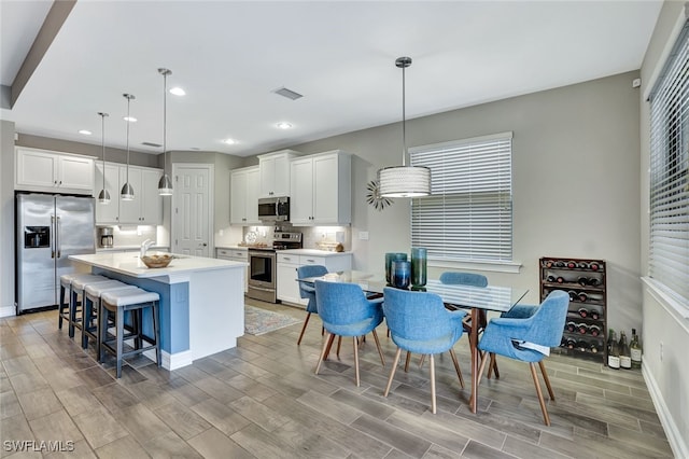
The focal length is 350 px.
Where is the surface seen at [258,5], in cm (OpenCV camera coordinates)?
(-57, -148, 231)

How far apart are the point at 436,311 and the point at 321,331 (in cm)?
221

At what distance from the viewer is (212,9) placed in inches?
92.1

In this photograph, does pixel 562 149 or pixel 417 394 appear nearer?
pixel 417 394

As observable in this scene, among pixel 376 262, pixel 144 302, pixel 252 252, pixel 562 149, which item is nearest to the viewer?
pixel 144 302

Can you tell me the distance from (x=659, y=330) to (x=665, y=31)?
6.71 ft

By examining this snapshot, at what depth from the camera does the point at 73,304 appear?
156 inches

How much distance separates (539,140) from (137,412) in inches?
171

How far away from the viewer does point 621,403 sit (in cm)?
249

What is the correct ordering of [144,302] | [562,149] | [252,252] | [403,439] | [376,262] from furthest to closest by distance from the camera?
[252,252], [376,262], [562,149], [144,302], [403,439]

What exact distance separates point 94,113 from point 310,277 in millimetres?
3555

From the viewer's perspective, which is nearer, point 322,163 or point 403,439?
point 403,439

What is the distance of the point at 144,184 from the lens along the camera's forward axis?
6637 mm

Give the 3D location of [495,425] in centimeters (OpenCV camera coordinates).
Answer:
(97, 125, 223)

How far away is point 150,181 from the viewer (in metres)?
6.72

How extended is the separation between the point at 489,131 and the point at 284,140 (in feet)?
11.0

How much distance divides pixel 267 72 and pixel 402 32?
1353mm

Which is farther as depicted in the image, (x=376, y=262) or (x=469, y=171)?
(x=376, y=262)

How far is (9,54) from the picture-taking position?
11.3 ft

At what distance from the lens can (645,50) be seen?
2900 mm

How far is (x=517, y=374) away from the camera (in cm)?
299

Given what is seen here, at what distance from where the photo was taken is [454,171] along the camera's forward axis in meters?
4.36

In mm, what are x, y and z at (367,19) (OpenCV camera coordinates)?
(164, -1483, 2477)
